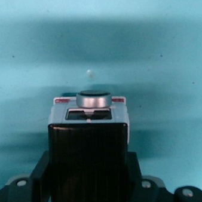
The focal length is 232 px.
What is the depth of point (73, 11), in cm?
15.2
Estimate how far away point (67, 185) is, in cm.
12.8
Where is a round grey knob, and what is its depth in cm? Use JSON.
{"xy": [93, 98], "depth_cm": 13.5}
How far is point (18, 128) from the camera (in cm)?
17.7
